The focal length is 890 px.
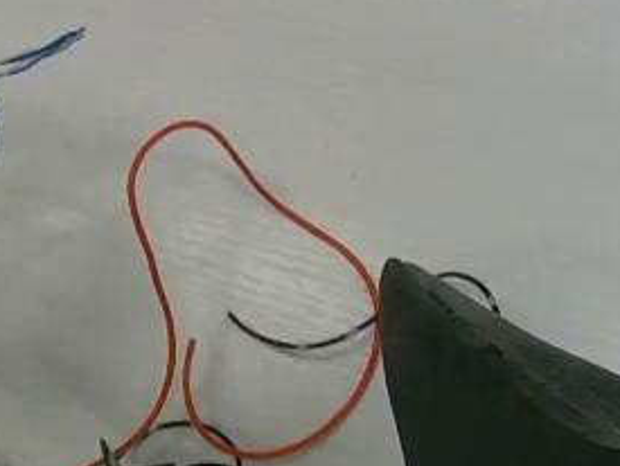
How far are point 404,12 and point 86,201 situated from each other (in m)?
0.105

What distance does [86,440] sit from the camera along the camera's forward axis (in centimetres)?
24.0

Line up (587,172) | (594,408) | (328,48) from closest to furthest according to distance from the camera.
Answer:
(594,408) < (587,172) < (328,48)

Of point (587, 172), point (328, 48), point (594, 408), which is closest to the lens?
point (594, 408)

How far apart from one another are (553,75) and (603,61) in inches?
0.49

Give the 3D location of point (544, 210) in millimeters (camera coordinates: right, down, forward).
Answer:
(57, -6, 233)

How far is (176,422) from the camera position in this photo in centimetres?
23.7

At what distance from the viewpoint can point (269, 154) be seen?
249 mm

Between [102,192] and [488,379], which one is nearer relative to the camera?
[488,379]

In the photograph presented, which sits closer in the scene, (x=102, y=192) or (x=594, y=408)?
(x=594, y=408)

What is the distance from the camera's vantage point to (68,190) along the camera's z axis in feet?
0.846

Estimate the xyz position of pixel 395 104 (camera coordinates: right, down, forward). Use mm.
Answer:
(22, -35, 246)

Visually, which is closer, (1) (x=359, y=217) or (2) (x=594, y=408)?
(2) (x=594, y=408)

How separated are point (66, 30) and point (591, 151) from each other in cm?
15.6

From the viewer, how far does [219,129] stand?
0.253 meters

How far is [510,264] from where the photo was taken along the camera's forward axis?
23.1 centimetres

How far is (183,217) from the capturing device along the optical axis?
0.249m

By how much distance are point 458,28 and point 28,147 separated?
0.130 meters

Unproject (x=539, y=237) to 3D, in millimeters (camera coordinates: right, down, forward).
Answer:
(56, 1, 231)

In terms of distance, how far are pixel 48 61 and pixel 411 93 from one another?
0.112 meters

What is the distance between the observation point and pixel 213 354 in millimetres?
239

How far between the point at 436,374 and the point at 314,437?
111mm

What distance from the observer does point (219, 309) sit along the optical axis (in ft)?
0.792
